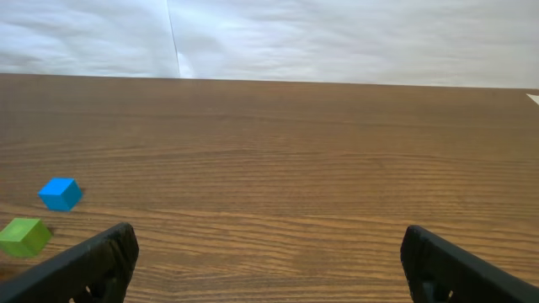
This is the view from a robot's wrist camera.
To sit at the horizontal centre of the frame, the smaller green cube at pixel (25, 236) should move right.
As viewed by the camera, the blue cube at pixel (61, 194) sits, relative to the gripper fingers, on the left.
